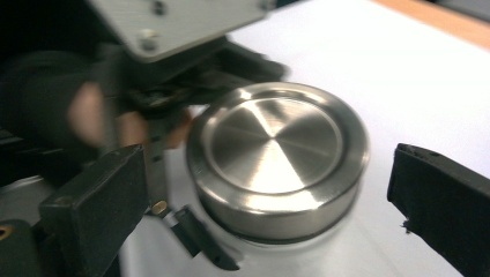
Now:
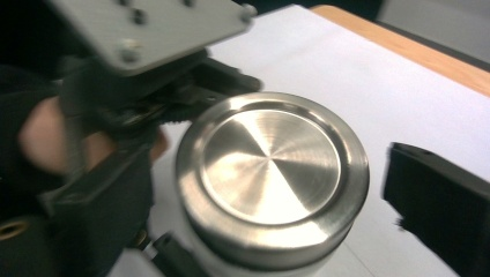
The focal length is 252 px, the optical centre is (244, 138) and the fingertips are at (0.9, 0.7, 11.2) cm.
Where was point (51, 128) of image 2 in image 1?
[92, 107]
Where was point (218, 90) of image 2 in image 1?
[243, 75]
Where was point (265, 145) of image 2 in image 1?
[269, 128]
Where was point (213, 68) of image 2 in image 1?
[238, 54]
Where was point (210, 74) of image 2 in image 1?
[236, 59]
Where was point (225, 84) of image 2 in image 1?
[250, 70]
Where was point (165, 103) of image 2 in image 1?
[190, 87]
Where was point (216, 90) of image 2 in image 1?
[241, 75]
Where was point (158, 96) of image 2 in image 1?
[184, 80]
